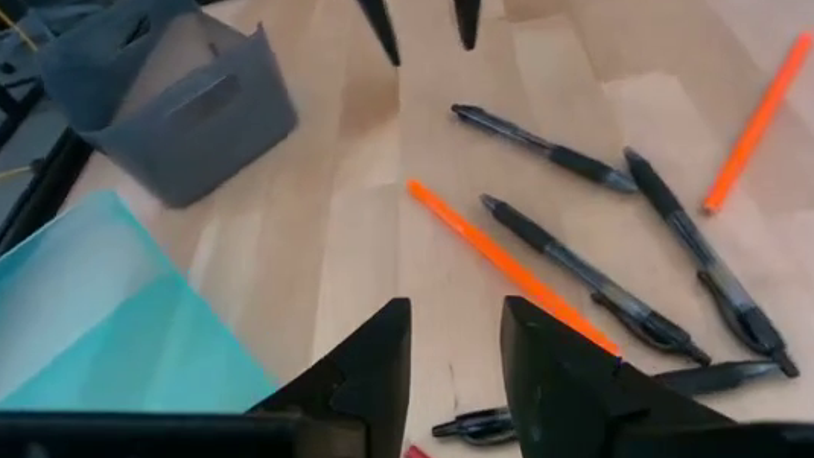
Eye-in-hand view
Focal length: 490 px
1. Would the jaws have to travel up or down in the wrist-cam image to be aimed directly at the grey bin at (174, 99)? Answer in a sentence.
In this camera frame, the fingers aim at the grey bin at (174, 99) once they move up.
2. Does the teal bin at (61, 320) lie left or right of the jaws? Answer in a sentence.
Measured against the claw, the teal bin at (61, 320) lies left.
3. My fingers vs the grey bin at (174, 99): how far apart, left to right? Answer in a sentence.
The lateral move that lines the hand up with the grey bin at (174, 99) is 16.1 centimeters to the left.
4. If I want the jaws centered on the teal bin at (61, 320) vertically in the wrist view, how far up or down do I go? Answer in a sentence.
Viewed through the wrist-mounted camera, the teal bin at (61, 320) is displaced vertically from the gripper's boresight by 9.8 centimeters down.
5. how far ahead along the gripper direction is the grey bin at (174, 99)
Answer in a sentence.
Ignoring sideways offset, the grey bin at (174, 99) is ahead of the fingertips along the gripper's axis by 22.1 centimeters.
